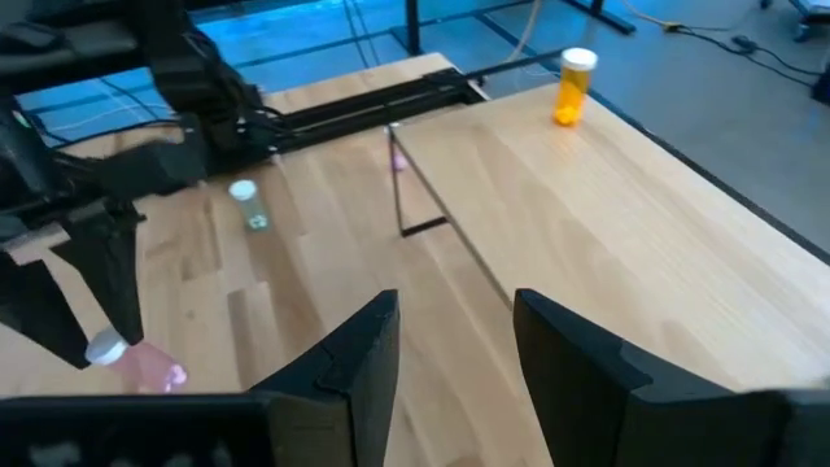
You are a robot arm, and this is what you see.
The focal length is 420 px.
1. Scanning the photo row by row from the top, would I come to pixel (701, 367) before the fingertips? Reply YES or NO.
NO
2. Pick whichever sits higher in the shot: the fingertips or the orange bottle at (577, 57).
the orange bottle at (577, 57)
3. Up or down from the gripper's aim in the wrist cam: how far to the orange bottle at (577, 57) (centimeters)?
7.2 cm up
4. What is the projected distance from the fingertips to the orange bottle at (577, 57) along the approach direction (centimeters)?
roughly 27.3 cm
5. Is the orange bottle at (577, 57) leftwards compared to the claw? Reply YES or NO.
NO
